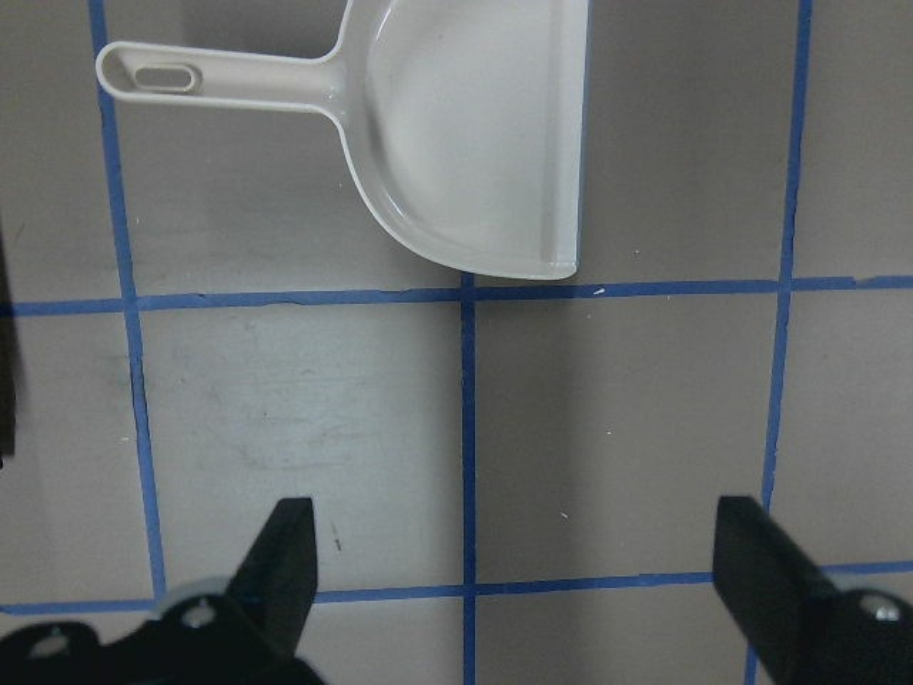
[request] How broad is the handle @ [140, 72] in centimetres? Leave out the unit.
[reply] 3
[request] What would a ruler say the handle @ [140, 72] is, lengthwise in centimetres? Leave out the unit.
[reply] 13
